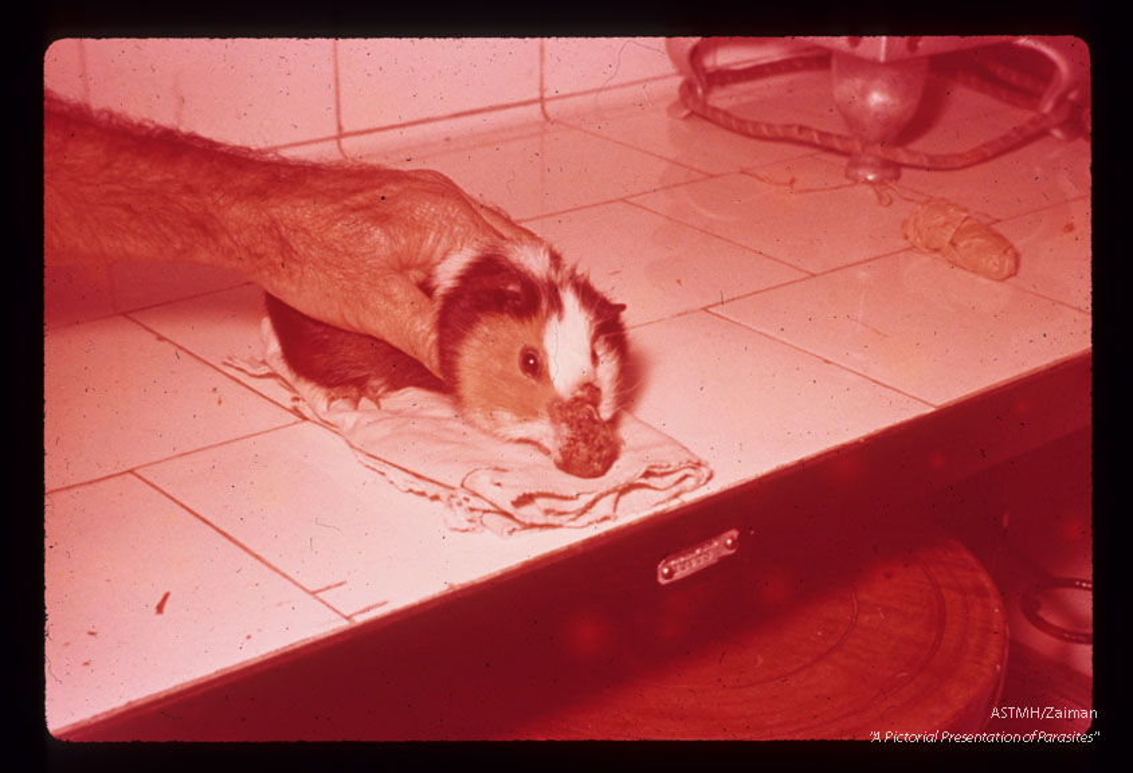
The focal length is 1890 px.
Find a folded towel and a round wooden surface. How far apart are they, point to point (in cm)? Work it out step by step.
Folded towel: at (487, 459), depth ≈ 94.4 cm
Round wooden surface: at (823, 660), depth ≈ 100.6 cm
Difference across the image ≈ 20.8 cm
Depth difference = 100.6 − 94.4 = 6.2 cm
Straight-line distance = √(difference across the image² + depth difference²) = √(20.8² + 6.2²) = 21.7 cm
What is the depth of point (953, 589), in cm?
105.7
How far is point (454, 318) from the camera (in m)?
0.957
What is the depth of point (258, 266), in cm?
100.2
